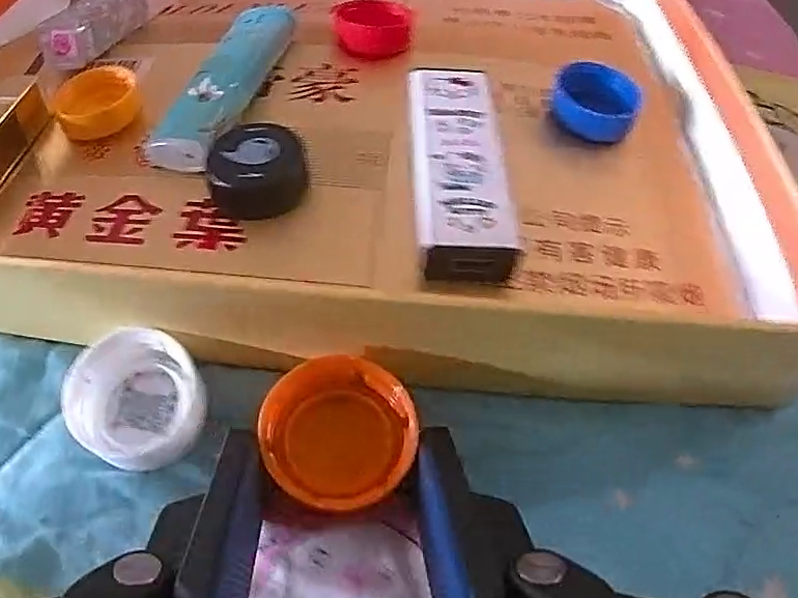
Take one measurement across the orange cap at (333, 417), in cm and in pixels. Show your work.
Physical size ≈ 3.1 cm
Endpoints: (315, 357), (361, 510)
Size in pixels = sqrt((361 - 315)^2 + (510 - 357)^2) = 160 px
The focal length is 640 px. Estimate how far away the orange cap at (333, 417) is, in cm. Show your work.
Depth = focal length * physical size / size in pixels = 640 * 3.1 / 160 = 12.4 cm
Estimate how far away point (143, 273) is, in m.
0.124
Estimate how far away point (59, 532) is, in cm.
12.1
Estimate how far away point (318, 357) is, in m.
0.124
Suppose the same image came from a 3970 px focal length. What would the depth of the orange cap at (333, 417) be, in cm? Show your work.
Depth = focal length * physical size / size in pixels = 3970 * 3.1 / 160 = 76.9 cm
